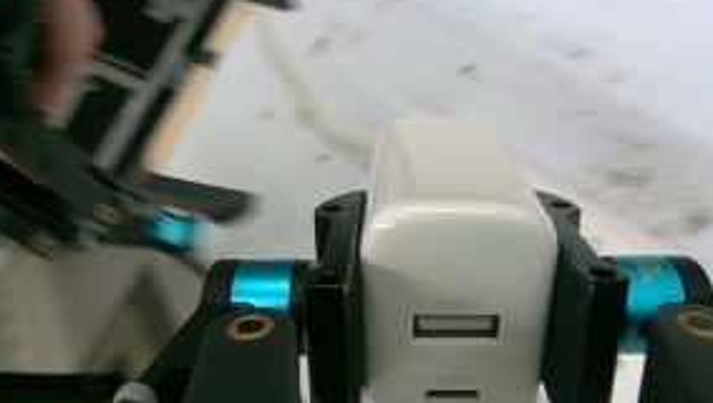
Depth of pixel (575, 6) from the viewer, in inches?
13.2 in
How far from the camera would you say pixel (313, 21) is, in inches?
20.3 in
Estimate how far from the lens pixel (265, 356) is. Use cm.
6.5 cm
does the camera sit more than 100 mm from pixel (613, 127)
yep
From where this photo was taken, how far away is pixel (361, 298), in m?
0.086 m
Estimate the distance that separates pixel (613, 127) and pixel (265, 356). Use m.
0.285 m
